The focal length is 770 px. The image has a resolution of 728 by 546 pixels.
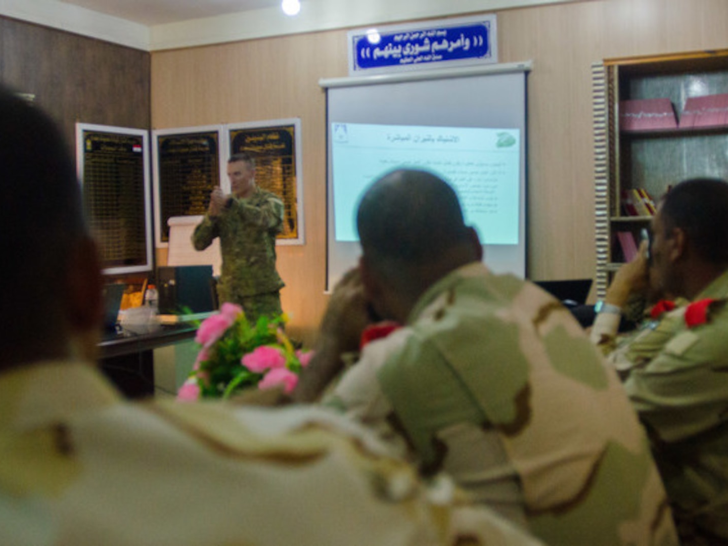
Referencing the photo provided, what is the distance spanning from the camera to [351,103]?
207 inches

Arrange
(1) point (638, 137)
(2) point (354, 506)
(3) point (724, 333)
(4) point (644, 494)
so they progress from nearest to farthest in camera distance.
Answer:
(2) point (354, 506)
(4) point (644, 494)
(3) point (724, 333)
(1) point (638, 137)

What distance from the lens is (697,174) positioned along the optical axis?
4689 mm

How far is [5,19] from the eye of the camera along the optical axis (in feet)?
16.3

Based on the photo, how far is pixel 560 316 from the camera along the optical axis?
3.72ft

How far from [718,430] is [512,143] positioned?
3576 mm

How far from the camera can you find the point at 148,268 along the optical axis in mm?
6014

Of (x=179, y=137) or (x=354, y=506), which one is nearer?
(x=354, y=506)

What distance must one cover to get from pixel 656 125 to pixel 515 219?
3.24 ft

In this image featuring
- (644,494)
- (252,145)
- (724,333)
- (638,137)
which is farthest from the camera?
(252,145)

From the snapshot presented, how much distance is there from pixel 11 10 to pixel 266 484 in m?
5.41

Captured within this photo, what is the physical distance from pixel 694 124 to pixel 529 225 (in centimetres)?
112

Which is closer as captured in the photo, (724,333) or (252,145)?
(724,333)

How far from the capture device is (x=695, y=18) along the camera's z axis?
4.52 metres

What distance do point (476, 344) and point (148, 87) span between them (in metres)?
5.60

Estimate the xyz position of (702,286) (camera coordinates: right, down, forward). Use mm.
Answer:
(785, 32, 1796)

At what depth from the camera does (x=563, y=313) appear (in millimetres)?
1153

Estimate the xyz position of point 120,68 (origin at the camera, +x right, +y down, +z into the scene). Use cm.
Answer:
(-183, -154, 579)

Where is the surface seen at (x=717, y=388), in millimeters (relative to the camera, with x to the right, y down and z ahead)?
(671, 220, 1474)

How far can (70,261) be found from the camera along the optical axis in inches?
20.6

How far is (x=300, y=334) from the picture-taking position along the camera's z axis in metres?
5.63

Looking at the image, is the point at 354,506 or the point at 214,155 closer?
the point at 354,506

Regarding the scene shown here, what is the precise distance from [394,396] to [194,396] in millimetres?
638
